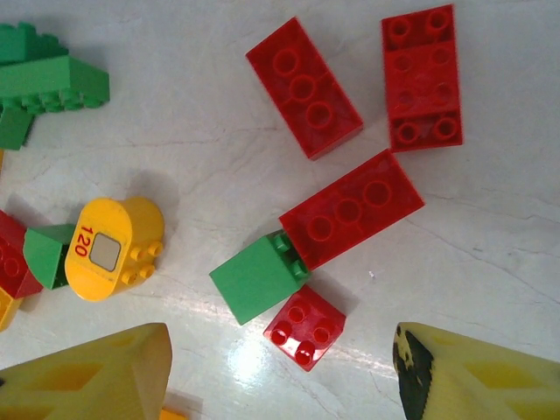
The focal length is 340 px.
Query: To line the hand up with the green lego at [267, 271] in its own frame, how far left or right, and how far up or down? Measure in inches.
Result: Move 0.2 in left and 1.2 in down.
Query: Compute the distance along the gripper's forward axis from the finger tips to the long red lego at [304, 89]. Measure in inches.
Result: About 4.5 in.
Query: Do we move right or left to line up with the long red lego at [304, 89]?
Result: My answer: right.
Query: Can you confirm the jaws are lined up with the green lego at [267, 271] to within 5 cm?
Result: yes
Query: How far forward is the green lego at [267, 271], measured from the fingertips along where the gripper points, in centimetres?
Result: 7.1 cm from the fingertips.
